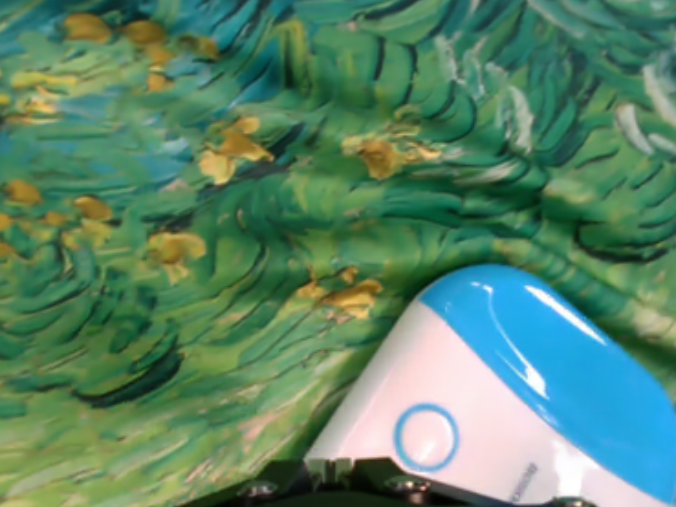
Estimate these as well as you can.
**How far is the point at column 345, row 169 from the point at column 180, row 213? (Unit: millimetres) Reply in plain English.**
Roughly 70 mm in a straight line.

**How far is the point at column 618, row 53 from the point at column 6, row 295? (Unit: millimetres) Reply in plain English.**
Roughly 289 mm in a straight line.

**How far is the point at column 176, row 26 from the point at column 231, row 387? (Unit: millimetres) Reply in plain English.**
Roughly 141 mm in a straight line.

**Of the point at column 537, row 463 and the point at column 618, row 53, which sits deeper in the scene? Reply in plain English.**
The farther one is the point at column 618, row 53.

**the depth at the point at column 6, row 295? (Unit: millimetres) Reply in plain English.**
297 mm.

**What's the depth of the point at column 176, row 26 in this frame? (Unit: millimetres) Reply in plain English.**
About 318 mm.

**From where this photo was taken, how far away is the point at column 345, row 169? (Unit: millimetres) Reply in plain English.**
It's 340 mm away.

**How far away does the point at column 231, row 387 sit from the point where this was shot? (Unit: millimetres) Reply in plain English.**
The depth is 324 mm.

